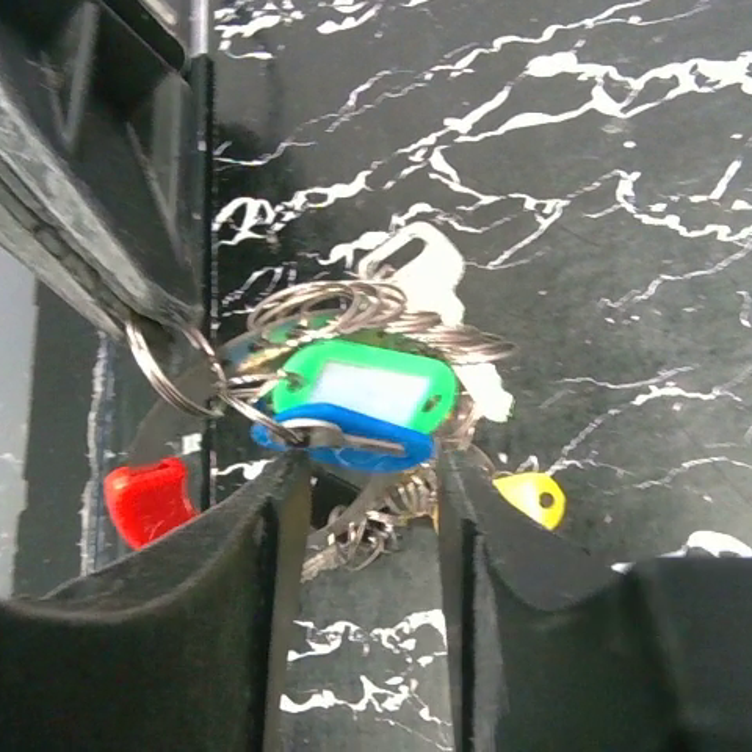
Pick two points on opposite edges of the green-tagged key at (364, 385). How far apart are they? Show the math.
Physical size ≈ 1.4 cm
Endpoints: (361, 412), (370, 347)
Size in pixels = √((370 - 361)² + (412 - 347)²) = 66 px
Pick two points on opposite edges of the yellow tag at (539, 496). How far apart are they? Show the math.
Physical size ≈ 2.3 cm
Endpoints: (510, 475), (563, 514)
Size in pixels = √((563 - 510)² + (514 - 475)²) = 66 px
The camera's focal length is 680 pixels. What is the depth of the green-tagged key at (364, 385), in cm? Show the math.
Depth = focal length · physical size / size in pixels = 680 · 1.4 / 66 = 14.4 cm
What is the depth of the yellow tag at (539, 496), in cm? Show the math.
Depth = focal length · physical size / size in pixels = 680 · 2.3 / 66 = 23.7 cm
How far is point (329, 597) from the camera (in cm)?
27.3
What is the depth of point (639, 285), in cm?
25.6
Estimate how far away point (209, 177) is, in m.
0.371
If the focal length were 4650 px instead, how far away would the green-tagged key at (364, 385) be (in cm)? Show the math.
Depth = focal length · physical size / size in pixels = 4650 · 1.4 / 66 = 98.6 cm
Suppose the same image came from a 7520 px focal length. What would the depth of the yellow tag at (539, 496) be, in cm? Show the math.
Depth = focal length · physical size / size in pixels = 7520 · 2.3 / 66 = 262.1 cm
